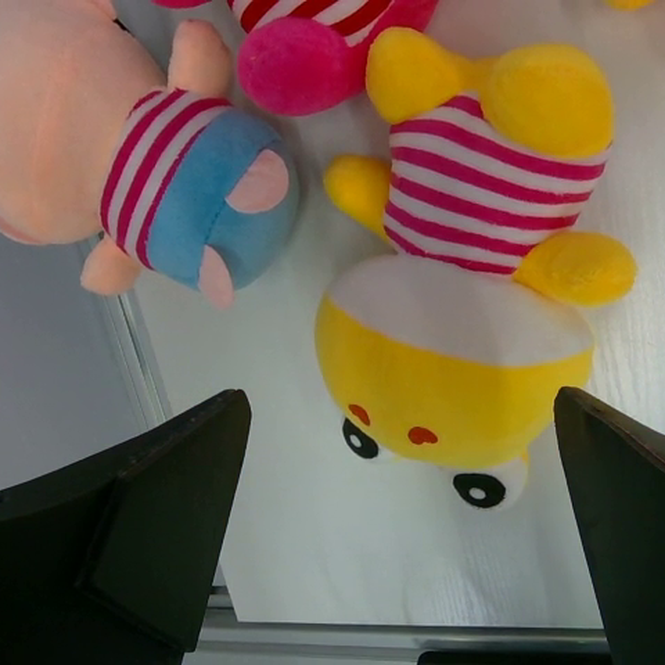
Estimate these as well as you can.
Which of the pink-eared toy at column 79, row 144 or the yellow toy at column 452, row 338 would come nearer the other if slid leftward in the camera's view?
A) the pink-eared toy
B) the yellow toy
B)

If my eyes are on the yellow toy at column 452, row 338 and I'm where the camera is, should I glance right or left to spot the pink-eared toy at column 79, row 144?
A) right
B) left
B)

If you read the photo like a line of English text, does the striped shirt at column 477, row 200 come after or before the middle?
A) after
B) before
A)

